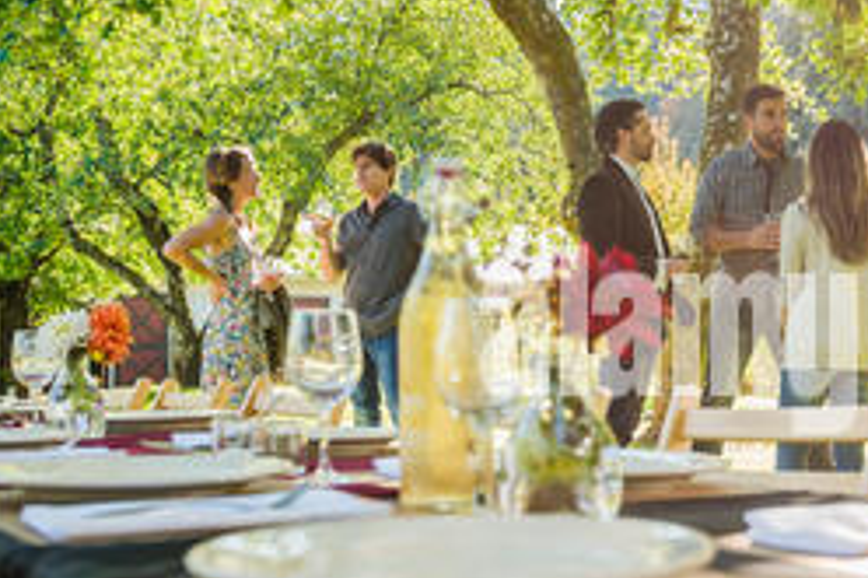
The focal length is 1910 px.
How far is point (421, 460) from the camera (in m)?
1.292
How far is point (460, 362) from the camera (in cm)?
120.5
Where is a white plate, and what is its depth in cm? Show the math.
Location: (446, 565)
Endpoints: (187, 565), (712, 551)
Span in pixels = sqrt((712 - 187)^2 + (565 - 551)^2) = 525 px
Physical span: about 25.3 cm
Distance = focal length * physical span / span in pixels = 1910 * 25.3 / 525 = 92.0 cm
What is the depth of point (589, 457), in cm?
113.7
